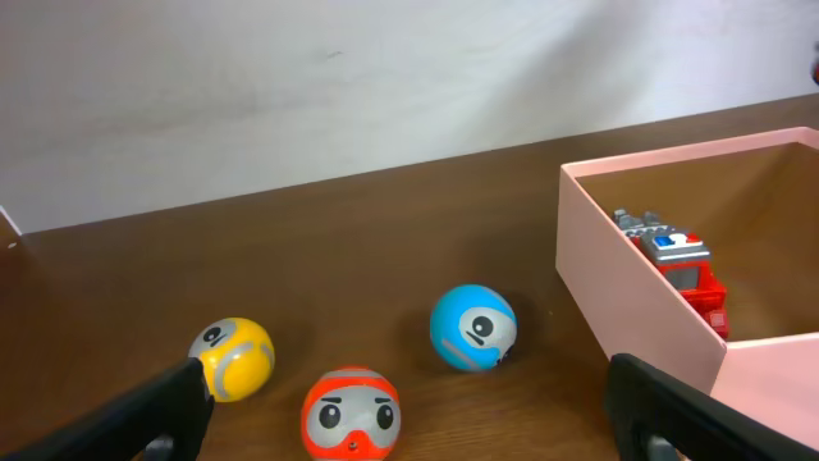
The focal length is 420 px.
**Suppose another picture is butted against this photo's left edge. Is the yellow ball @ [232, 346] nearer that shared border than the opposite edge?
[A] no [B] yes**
B

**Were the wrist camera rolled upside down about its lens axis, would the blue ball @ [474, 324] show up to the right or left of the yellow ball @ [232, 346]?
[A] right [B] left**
B

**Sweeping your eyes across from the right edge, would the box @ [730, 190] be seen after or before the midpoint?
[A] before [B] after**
A

